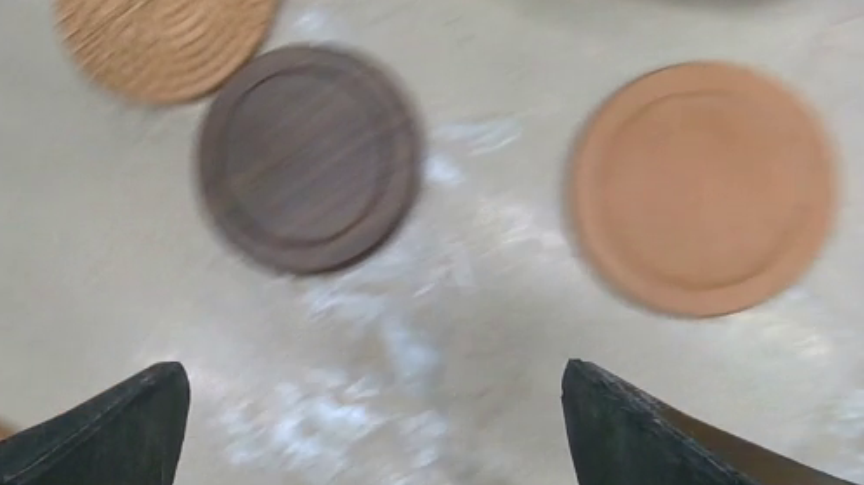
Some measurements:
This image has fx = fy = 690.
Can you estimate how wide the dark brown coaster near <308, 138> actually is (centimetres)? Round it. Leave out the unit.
9

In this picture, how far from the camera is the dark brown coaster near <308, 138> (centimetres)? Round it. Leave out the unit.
26

